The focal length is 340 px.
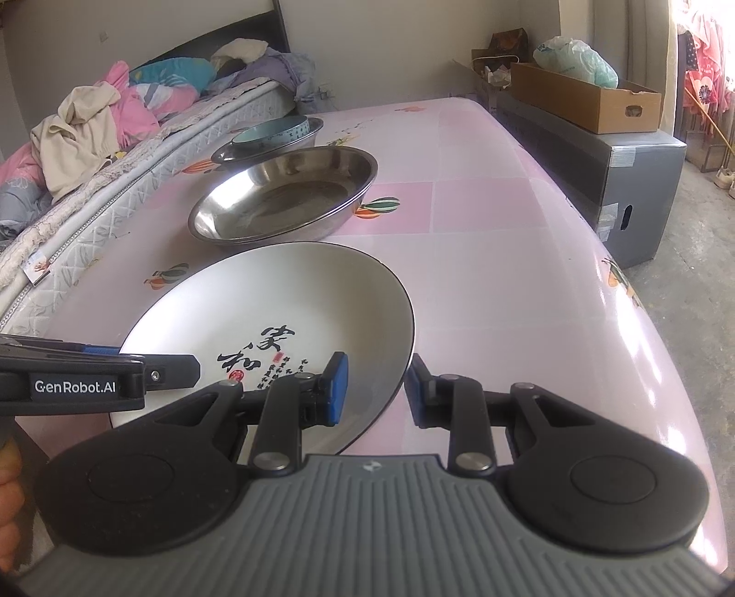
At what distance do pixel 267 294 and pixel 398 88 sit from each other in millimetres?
1926

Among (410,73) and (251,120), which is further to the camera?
(410,73)

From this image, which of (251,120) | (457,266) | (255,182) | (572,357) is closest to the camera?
(572,357)

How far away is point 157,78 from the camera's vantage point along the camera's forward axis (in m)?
1.317

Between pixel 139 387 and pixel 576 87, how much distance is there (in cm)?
93.1

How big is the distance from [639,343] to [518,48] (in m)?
1.726

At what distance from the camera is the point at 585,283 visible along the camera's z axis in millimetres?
208

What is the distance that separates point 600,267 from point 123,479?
0.281 metres

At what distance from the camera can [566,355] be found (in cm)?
17.2

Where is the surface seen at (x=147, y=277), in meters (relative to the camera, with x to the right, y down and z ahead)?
(-0.239, -0.004, 0.311)

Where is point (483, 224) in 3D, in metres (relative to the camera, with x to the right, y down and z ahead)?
(0.095, -0.049, 0.279)

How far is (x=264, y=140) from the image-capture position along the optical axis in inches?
15.80

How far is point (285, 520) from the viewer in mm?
41

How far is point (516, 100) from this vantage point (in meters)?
0.879

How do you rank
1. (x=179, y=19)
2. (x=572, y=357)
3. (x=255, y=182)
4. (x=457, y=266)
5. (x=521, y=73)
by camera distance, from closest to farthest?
1. (x=572, y=357)
2. (x=457, y=266)
3. (x=255, y=182)
4. (x=521, y=73)
5. (x=179, y=19)

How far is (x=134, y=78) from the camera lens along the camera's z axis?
1344 millimetres

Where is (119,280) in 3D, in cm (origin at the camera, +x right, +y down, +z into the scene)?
(-28.8, -0.1, 31.6)

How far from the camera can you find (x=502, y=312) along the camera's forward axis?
20.6cm

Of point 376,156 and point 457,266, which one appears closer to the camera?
point 457,266

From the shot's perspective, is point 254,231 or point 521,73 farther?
point 521,73

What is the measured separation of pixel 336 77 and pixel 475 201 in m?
1.855

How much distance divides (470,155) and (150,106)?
127.5cm

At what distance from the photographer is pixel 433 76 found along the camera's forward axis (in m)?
1.684
